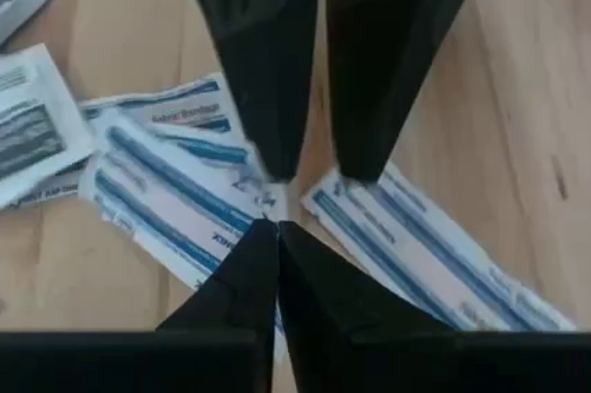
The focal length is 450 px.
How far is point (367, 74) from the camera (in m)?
0.117
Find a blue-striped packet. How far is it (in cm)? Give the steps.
Location: (164, 195)
Opposite edges: (128, 232), (191, 155)
Size in pixels = sqrt((191 - 128)^2 + (232 - 155)^2) = 99 px
True size ≈ 3.5 cm
Depth = focal length * true size / size in pixels = 450 * 3.5 / 99 = 15.9 cm
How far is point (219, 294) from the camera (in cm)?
6.9
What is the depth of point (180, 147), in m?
0.165
